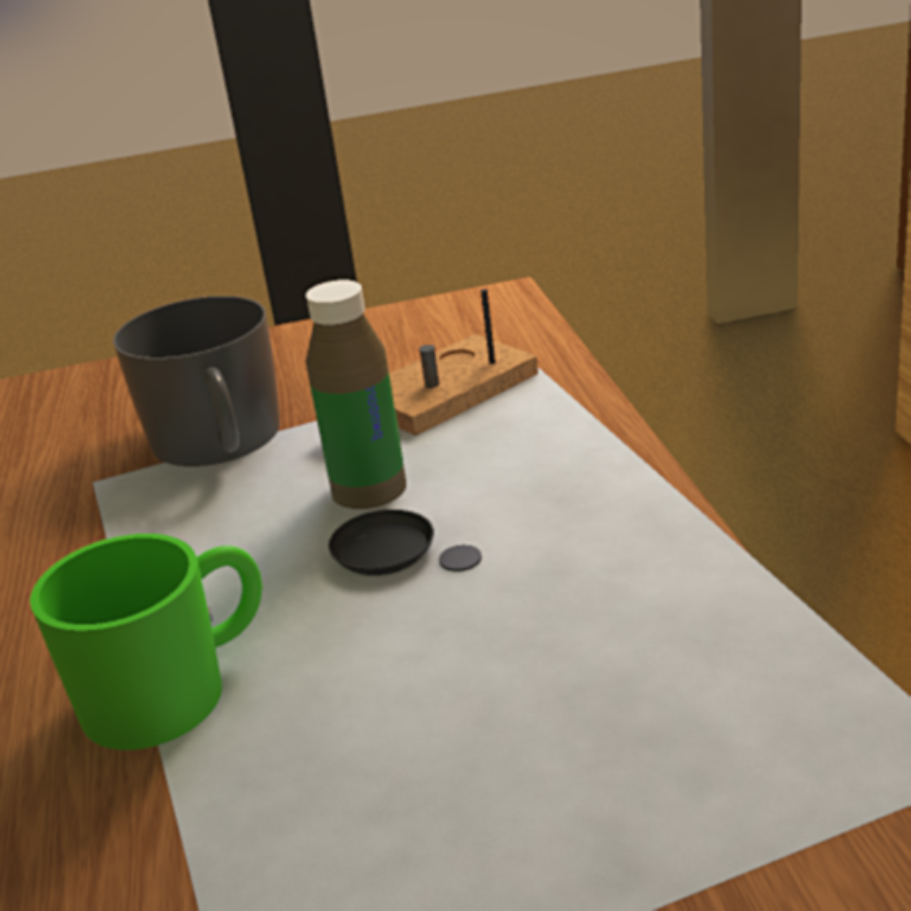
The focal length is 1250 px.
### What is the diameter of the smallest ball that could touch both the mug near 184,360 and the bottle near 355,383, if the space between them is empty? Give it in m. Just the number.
0.057

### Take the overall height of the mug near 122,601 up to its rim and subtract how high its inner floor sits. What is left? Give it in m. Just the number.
0.067

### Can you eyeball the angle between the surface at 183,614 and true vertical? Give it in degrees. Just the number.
2

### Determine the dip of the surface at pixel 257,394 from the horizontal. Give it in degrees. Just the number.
86

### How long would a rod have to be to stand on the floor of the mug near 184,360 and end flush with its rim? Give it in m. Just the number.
0.074

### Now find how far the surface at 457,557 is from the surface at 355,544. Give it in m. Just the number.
0.061

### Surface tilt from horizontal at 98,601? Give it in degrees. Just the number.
87

